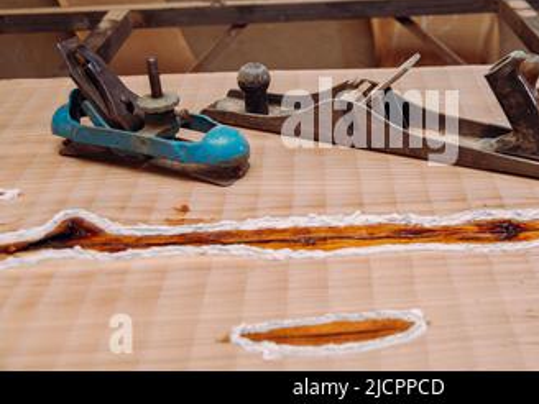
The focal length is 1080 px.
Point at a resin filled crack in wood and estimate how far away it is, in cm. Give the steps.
Location: (332, 332)
Edges: (242, 337), (411, 325)
Apparent size = √((411 − 242)² + (337 − 325)²) = 169 px
True size ≈ 14.2 cm
Distance from the camera = focal length × true size ÷ apparent size = 1080 × 14.2 ÷ 169 = 90.7 cm
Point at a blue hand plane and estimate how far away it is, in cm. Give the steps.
Location: (142, 123)
Edges: (71, 94), (245, 169)
Apparent size = √((245 − 71)² + (169 − 94)²) = 189 px
True size ≈ 19.7 cm
Distance from the camera = focal length × true size ÷ apparent size = 1080 × 19.7 ÷ 189 = 112.6 cm
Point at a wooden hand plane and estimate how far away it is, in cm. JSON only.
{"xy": [411, 122], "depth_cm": 120.9}
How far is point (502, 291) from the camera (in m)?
0.946
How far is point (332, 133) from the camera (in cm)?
119.2
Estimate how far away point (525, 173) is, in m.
1.119
